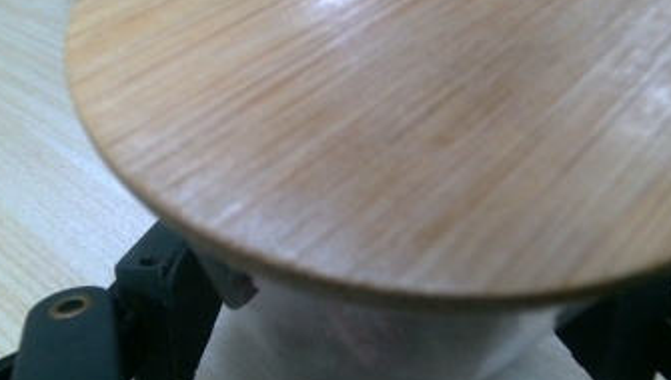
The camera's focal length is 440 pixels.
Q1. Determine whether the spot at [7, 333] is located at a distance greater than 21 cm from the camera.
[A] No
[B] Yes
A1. A

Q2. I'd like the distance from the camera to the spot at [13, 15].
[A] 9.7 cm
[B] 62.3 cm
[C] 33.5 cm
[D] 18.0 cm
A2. D

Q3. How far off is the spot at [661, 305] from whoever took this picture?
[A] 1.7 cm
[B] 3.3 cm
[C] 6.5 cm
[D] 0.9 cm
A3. C

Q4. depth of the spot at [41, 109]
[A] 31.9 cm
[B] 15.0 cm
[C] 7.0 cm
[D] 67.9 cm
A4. B

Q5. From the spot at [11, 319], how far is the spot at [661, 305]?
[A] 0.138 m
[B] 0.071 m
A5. A

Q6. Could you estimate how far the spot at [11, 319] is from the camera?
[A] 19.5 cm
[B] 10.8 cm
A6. B

